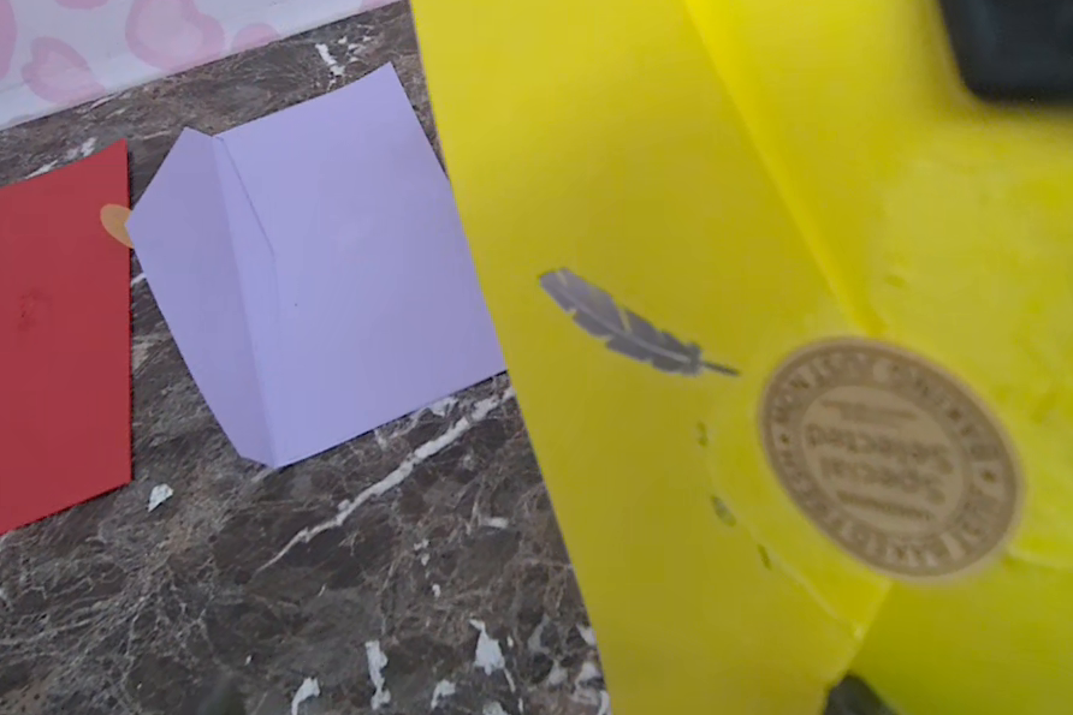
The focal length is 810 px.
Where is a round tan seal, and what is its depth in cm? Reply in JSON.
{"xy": [922, 518], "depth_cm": 7.9}
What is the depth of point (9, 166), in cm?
47.6
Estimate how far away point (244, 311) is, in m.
0.373
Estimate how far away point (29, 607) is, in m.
0.299
